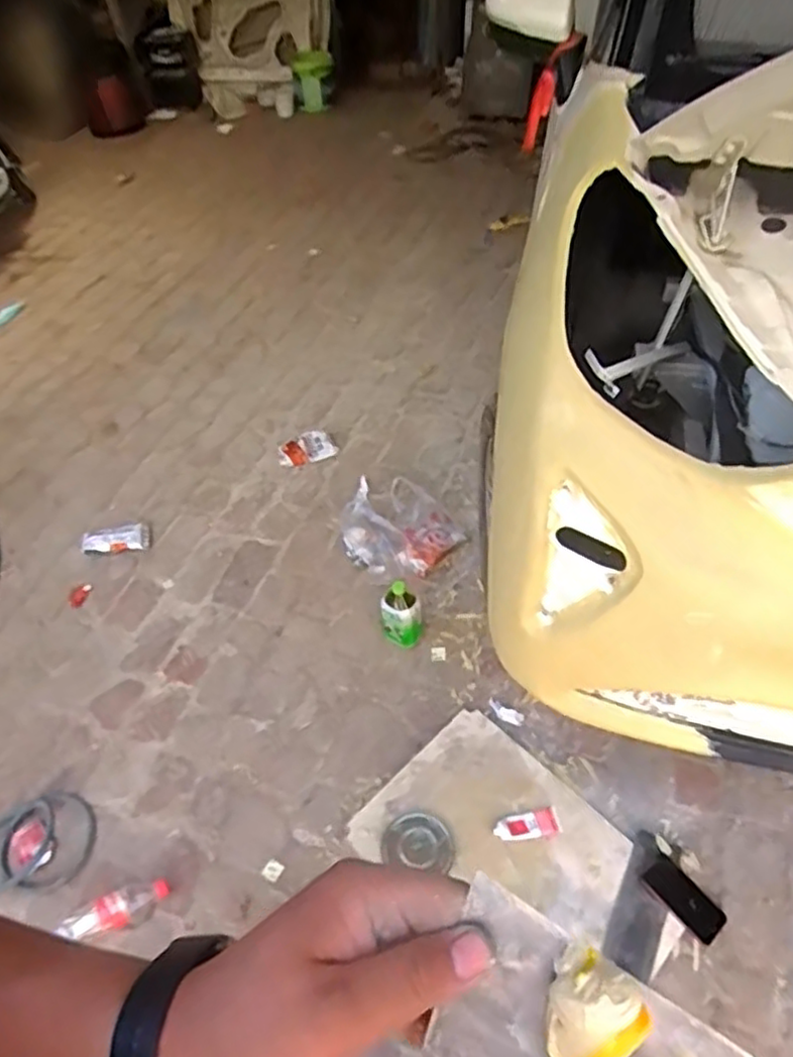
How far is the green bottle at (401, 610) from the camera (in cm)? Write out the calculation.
Edge pixels: (396, 580), (406, 648)
True size across the view ~ 16.2 cm
Size in pixels = sqrt((406 - 396)**2 + (648 - 580)**2) = 69 px
Focal length ~ 690 px
Depth = focal length * true size / size in pixels = 690 * 16.2 / 69 = 162.0 cm
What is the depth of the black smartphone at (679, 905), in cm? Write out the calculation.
Edge pixels: (651, 865), (718, 933)
True size across the view ~ 18.3 cm
Size in pixels = sqrt((718 - 651)**2 + (933 - 865)**2) = 95 px
Depth = focal length * true size / size in pixels = 690 * 18.3 / 95 = 132.9 cm
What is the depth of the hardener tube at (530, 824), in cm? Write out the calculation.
Edge pixels: (493, 834), (558, 820)
True size across the view ~ 13.4 cm
Size in pixels = sqrt((558 - 493)**2 + (834 - 820)**2) = 66 px
Depth = focal length * true size / size in pixels = 690 * 13.4 / 66 = 140.1 cm
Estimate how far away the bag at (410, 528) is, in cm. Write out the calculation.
Edge pixels: (341, 537), (466, 537)
True size across the view ~ 35.0 cm
Size in pixels = 466 - 341 = 125 px
Depth = focal length * true size / size in pixels = 690 * 35.0 / 125 = 193.2 cm
